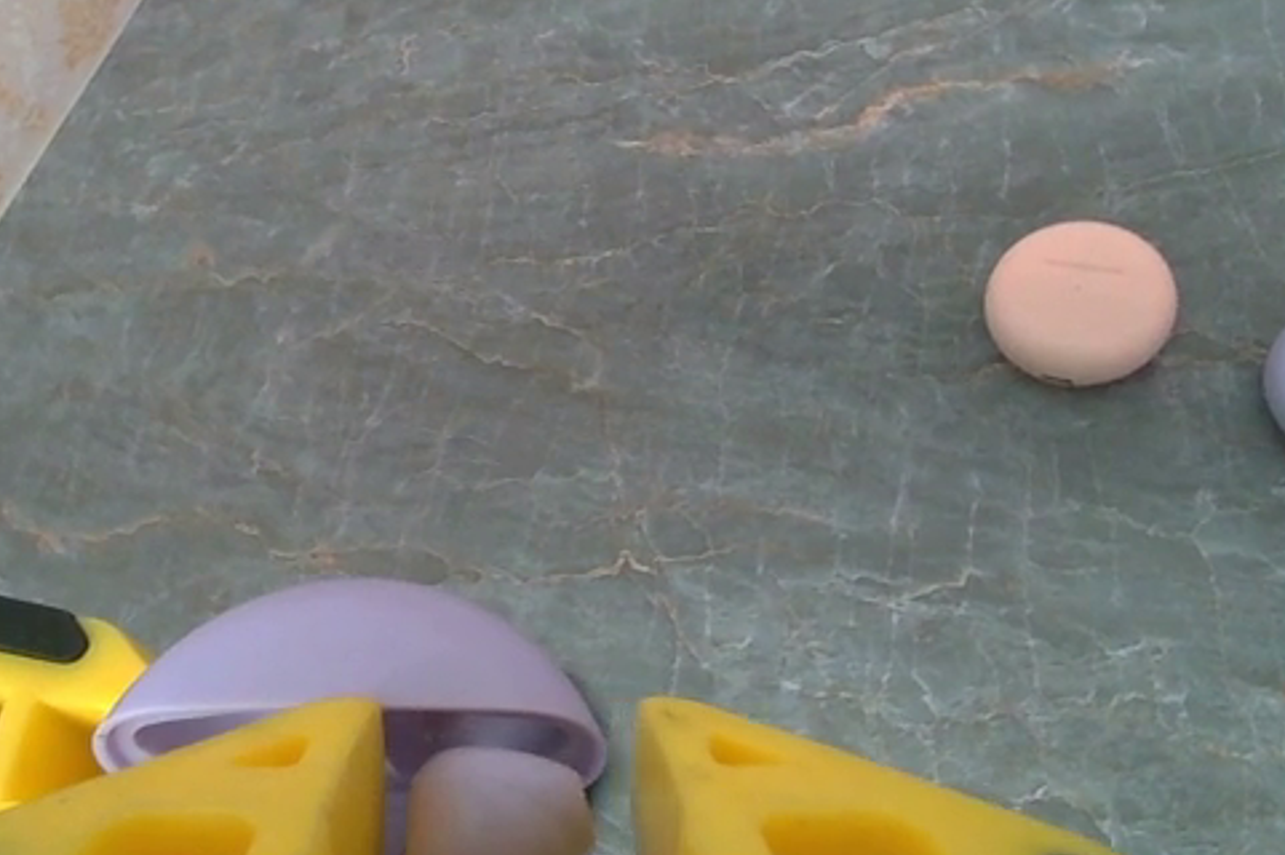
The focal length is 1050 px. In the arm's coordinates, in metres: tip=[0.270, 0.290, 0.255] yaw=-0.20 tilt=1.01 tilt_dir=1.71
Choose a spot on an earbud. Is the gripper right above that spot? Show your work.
Earbud: pixel (487, 829)
Going straight down, the gripper lands at: (506, 744)
Offset right in the image ~ 0.000 m
Offset up in the image ~ -0.007 m
Image right, in the arm's axes = (cos(yaw), sin(yaw)) = (cos(-0.20), sin(-0.20)) = (0.980, -0.199)
Image up, in the arm's axes = (-sin(yaw), cos(yaw)) = (0.199, 0.980)
Move = offset right * image right + offset up * image up = 0.000 * (0.980, -0.199) + (-0.007) * (0.199, 0.980) = (-0.001, -0.007) m
Goal = tip + move = (0.270, 0.290) + (-0.001, -0.007) = (0.269, 0.283) m
Distance to move = sqrt((-0.001)**2 + (-0.007)**2) = 0.007 m
Lined up (within 0.02 m)? 0.007 < 0.02, so yes
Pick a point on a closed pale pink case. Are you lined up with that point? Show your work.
Closed pale pink case: pixel (1080, 297)
Going straight down, the gripper lands at: (506, 744)
Offset right in the image ~ 0.073 m
Offset up in the image ~ 0.137 m
Image right, in the arm's axes = (cos(yaw), sin(yaw)) = (cos(-0.20), sin(-0.20)) = (0.980, -0.199)
Image up, in the arm's axes = (-sin(yaw), cos(yaw)) = (0.199, 0.980)
Move = offset right * image right + offset up * image up = 0.073 * (0.980, -0.199) + 0.137 * (0.199, 0.980) = (0.099, 0.120) m
Goal = tip + move = (0.270, 0.290) + (0.099, 0.120) = (0.369, 0.410) m
Distance to move = sqrt(0.099**2 + 0.120**2) = 0.156 m
Lined up (within 0.02 m)? 0.156 >= 0.02, so no
